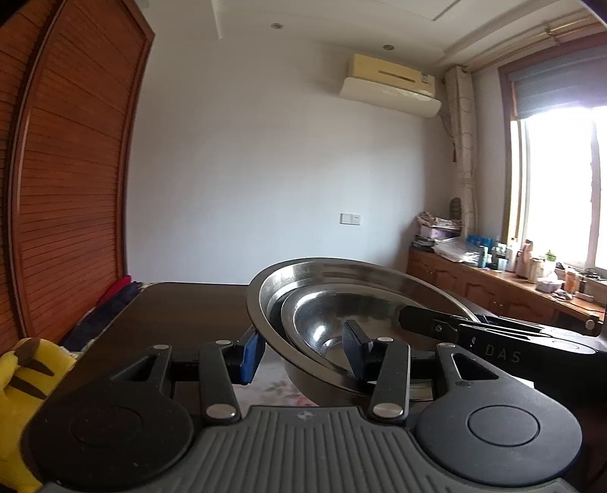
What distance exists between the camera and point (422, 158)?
7.458 feet

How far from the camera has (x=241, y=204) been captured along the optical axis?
7.080 feet

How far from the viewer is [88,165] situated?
0.78 m

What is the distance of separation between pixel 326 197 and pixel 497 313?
1.55m

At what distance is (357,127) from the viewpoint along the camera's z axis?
2.15 metres

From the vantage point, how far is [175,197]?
2.06 metres

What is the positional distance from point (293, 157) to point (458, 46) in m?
1.76

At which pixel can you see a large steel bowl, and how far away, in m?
(379, 273), 0.235 m

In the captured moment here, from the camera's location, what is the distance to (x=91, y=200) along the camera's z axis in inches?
33.17

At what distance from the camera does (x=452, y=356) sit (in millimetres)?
82

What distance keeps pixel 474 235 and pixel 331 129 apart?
1.47m

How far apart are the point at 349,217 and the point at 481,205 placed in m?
1.13

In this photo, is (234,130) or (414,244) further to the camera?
(414,244)

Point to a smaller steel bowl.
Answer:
[326, 322]

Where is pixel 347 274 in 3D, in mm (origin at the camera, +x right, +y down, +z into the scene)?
(34, 11, 230)

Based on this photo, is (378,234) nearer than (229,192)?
No

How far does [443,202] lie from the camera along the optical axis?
2.38m

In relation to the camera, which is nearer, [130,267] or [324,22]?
[324,22]

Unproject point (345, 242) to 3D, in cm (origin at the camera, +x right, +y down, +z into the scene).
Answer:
(32.8, -15.2, 234.0)
